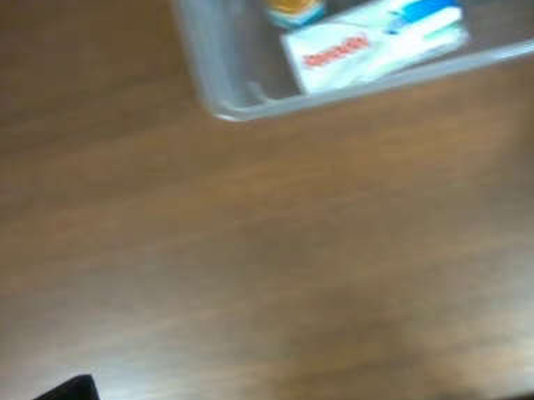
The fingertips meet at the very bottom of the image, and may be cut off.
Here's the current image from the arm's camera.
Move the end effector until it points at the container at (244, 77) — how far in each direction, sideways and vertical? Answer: left by 66 mm and up by 28 mm
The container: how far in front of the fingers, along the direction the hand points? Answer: 317 mm
